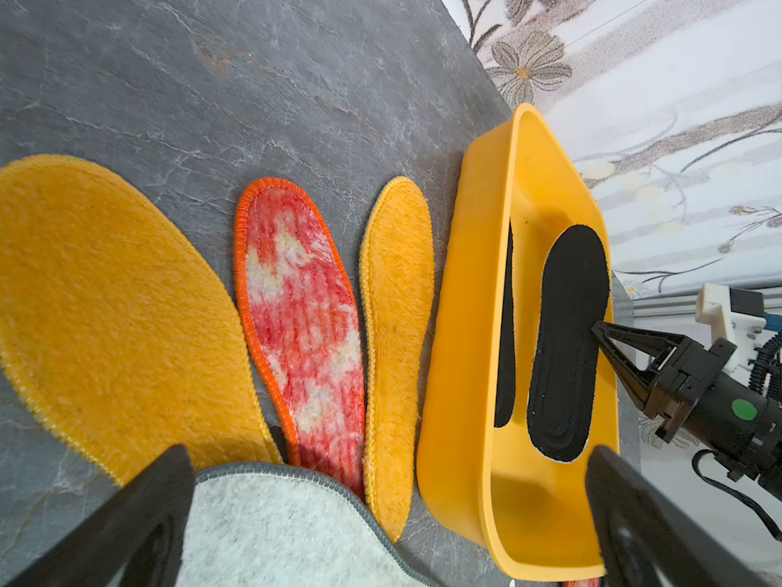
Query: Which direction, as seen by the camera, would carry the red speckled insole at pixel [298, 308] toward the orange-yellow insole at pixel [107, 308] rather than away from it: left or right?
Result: Left
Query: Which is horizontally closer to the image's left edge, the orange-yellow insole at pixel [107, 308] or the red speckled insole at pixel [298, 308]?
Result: The orange-yellow insole
